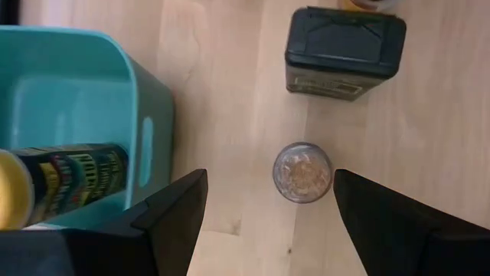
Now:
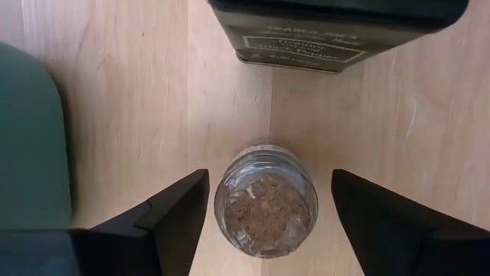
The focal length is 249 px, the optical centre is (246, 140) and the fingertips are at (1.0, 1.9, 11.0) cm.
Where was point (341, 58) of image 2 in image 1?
[350, 91]
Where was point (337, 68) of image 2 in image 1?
[349, 98]
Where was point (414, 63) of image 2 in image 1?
[403, 94]
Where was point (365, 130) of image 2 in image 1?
[369, 140]
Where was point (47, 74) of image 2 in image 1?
[170, 93]
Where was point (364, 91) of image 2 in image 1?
[369, 113]
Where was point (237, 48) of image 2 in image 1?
[289, 84]
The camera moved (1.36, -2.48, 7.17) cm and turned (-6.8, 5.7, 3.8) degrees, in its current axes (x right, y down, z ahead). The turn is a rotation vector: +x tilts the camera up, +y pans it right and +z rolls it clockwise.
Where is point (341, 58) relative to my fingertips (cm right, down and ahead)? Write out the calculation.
Same point in image 1: (350, 91)
Lens distortion: small, but there's too little parallax to triangulate reliably
Depth ~ 9.1 cm
Right of the camera = (x - centre x) * depth / focal length = (341 - 246) * 9.1 / 249 = 3.5 cm
Down from the camera = (y - centre y) * depth / focal length = (58 - 140) * 9.1 / 249 = -3.0 cm
From the fingertips = (right, down, depth) - fingertips = (3.5, -3.0, 9.1) - (1.0, 1.9, 11.0) = (2.5, -4.9, -1.9) cm
Between the fingers? no
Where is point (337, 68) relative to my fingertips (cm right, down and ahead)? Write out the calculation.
Same point in image 1: (349, 98)
Lens distortion: small
Without the rotation = (349, 98) rotated by (6.8, -5.7, -3.8) degrees = (320, 63)
Parallax in x = 320 - 337 = -17 px
Pixels from centre = 320 - 246 = 74 px
Depth = (focal length * move right - pixels from centre * move ahead) / parallax = (249 * 1.36 - 74 * 7.17) / (-17) = (338.64 - 530.58) / (-17) = -191.94 / (-17) = 11.3 cm
Right of the camera = (x - centre x) * depth / focal length = (337 - 246) * 11.3 / 249 = 4.1 cm
Down from the camera = (y - centre y) * depth / focal length = (68 - 140) * 11.3 / 249 = -3.3 cm
From the fingertips = (right, down, depth) - fingertips = (4.1, -3.3, 11.3) - (1.0, 1.9, 11.0) = (3.1, -5.2, 0.3) cm
Between the fingers? no
